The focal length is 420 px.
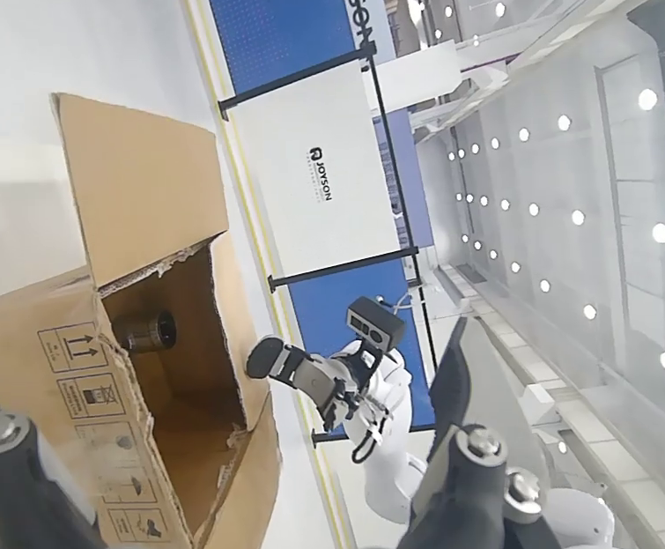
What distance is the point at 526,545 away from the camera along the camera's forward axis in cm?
8.0

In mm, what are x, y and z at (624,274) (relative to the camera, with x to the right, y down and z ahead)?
(3432, 10, 5538)

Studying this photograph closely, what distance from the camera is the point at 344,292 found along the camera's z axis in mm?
3395

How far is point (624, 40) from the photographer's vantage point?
4.912m

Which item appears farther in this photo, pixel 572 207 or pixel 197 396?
pixel 572 207

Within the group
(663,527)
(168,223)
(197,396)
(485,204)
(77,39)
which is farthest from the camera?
(485,204)

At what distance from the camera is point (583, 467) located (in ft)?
18.462

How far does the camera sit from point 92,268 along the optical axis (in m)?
0.244

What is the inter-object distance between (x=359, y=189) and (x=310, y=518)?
256.9cm

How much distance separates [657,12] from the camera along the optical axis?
4526mm

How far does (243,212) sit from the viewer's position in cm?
324.1

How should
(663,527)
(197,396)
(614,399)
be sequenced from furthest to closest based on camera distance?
1. (614,399)
2. (663,527)
3. (197,396)

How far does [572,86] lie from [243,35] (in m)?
4.406

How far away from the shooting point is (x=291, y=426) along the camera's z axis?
10.819 ft

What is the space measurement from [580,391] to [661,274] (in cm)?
201.9

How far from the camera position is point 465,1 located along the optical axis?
6345 millimetres

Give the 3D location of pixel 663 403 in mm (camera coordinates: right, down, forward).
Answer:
(3765, 1465, 5207)

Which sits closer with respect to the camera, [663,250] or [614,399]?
[663,250]

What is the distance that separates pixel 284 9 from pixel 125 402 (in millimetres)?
3376

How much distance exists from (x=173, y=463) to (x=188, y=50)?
10.041ft

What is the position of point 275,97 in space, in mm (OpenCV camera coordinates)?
(-419, -1300, 3153)

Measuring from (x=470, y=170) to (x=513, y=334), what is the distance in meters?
2.700

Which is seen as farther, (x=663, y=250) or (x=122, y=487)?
(x=663, y=250)
